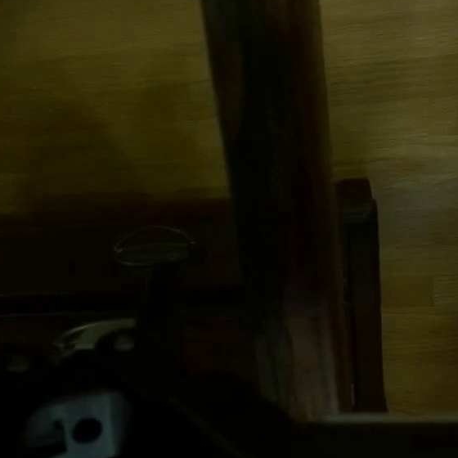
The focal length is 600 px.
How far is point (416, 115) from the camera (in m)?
0.87
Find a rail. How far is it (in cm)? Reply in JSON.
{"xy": [275, 99], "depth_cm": 11.7}
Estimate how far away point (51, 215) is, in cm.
103.3
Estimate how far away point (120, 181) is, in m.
0.99
